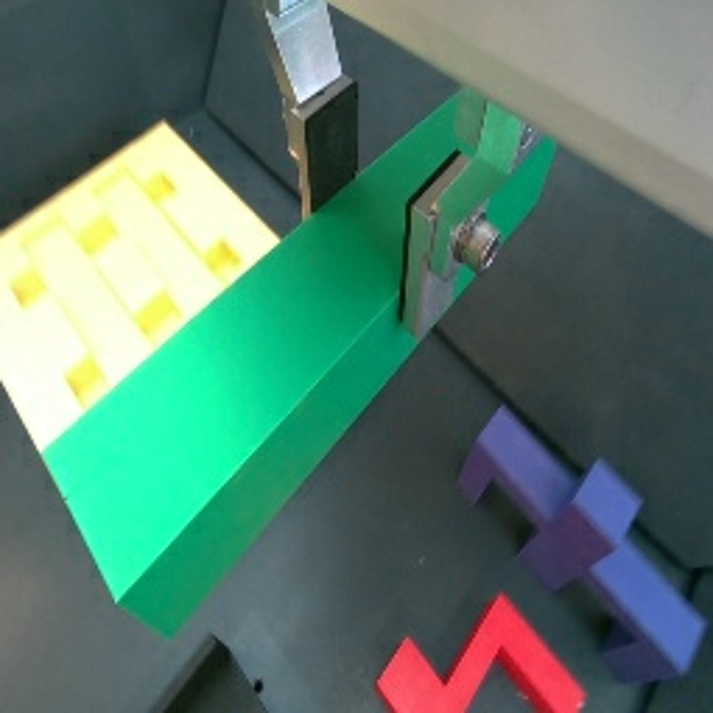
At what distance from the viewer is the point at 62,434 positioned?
0.12 meters

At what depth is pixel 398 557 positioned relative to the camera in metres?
0.34

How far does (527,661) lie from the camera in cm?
28.9

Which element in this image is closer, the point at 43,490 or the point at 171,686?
the point at 171,686

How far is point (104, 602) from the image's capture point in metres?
0.32

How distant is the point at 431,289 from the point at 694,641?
259 mm

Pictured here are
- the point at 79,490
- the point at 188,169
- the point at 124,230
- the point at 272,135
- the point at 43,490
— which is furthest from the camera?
the point at 272,135

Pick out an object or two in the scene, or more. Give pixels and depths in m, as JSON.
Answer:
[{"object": "board", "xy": [99, 264], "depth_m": 0.387}]

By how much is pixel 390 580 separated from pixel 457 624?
0.05 meters

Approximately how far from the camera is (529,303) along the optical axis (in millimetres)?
382

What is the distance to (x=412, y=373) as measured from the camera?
0.41 m

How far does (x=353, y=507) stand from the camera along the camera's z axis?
1.175 ft

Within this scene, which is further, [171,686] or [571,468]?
[571,468]

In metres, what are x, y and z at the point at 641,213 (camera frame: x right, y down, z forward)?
(0.218, -0.082, 0.334)

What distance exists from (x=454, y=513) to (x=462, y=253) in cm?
26.8

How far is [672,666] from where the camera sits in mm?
261

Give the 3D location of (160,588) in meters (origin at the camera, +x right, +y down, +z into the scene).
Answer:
(-0.052, 0.046, 0.115)

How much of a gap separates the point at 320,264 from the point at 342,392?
0.04 m
